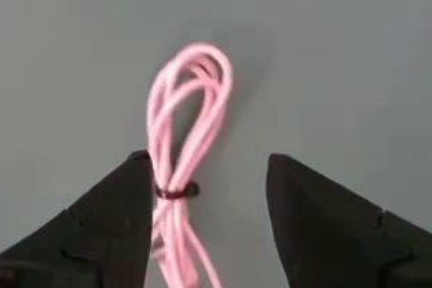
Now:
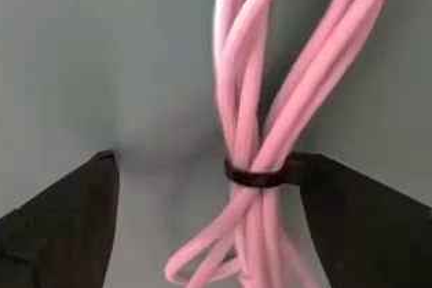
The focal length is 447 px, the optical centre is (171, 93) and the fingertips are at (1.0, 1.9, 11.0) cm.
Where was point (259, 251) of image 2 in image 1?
[177, 236]
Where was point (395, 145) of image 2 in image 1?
[247, 178]
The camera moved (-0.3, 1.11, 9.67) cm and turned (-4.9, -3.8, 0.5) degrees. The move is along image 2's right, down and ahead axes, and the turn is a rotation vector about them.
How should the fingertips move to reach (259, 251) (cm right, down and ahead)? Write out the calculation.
Match in image 1: (177, 236)
Lens distortion: small
Without the rotation = (177, 236) rotated by (4.9, 3.8, -0.5) degrees = (207, 195)
Shift in y = 195 − 251 = -56 px
Pixels from centre = 195 − 93 = 102 px
Depth = (focal length × move down − pixels from centre × move ahead) ÷ shift = (447 × 1.11 − 102 × 9.67) ÷ (-56) = (496.17 − 986.34) ÷ (-56) = -490.17 ÷ (-56) = 8.8 cm
Right of the camera = (x − centre x) × depth ÷ focal length = (259 − 171) × 8.8 ÷ 447 = 1.7 cm
Down from the camera = (y − centre y) × depth ÷ focal length = (251 − 93) × 8.8 ÷ 447 = 3.1 cm
From the fingertips = (right, down, depth) − fingertips = (1.7, 3.1, 8.8) − (1.0, 1.9, 11.0) = (0.7, 1.2, -2.2) cm
Between the fingers? yes
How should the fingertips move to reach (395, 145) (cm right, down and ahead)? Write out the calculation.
Match in image 1: (247, 178)
Lens distortion: small
Without the rotation = (247, 178) rotated by (4.9, 3.8, -0.5) degrees = (277, 139)
Shift in x = 277 − 395 = -118 px
Pixels from centre = 277 − 171 = 106 px
Depth = (focal length × move right − pixels from centre × move ahead) ÷ shift = (447 × (-0.3) − 106 × 9.67) ÷ (-118) = (-134.1 − 1025.02) ÷ (-118) = -1159.12 ÷ (-118) = 9.8 cm
Right of the camera = (x − centre x) × depth ÷ focal length = (395 − 171) × 9.8 ÷ 447 = 4.9 cm
Down from the camera = (y − centre y) × depth ÷ focal length = (145 − 93) × 9.8 ÷ 447 = 1.1 cm
From the fingertips = (right, down, depth) − fingertips = (4.9, 1.1, 9.8) − (1.0, 1.9, 11.0) = (3.9, -0.8, -1.2) cm
Between the fingers? maybe
